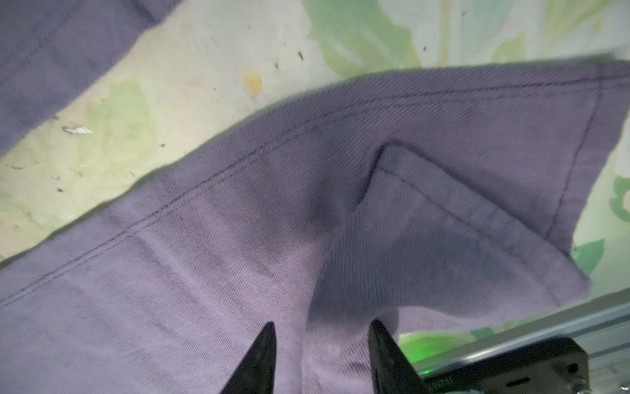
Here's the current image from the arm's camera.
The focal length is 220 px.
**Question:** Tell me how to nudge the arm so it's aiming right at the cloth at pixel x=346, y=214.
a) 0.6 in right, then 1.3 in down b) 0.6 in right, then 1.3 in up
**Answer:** b

